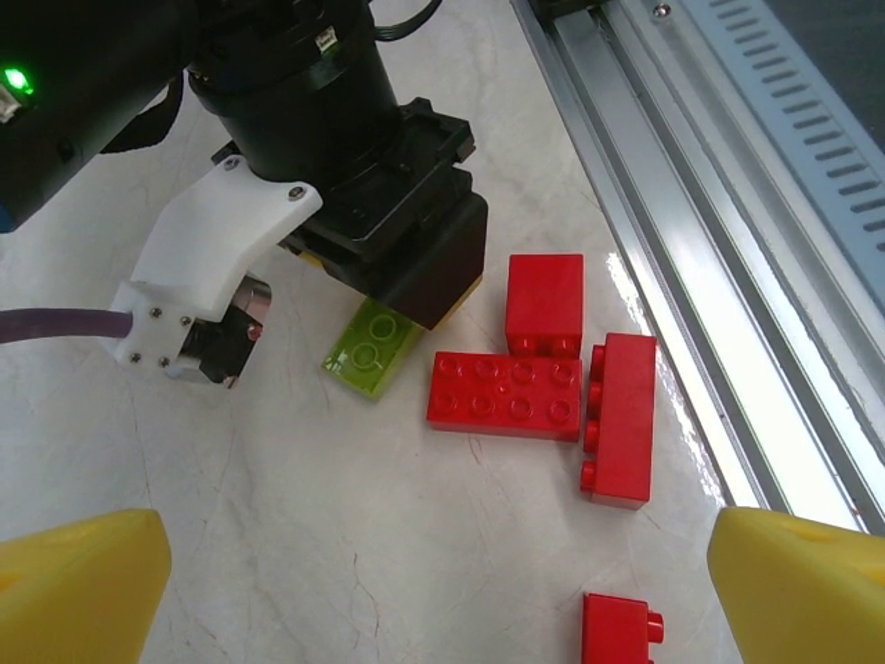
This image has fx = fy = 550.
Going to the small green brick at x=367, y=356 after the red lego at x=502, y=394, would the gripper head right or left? left
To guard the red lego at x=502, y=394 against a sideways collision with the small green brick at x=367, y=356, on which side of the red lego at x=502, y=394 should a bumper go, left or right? left
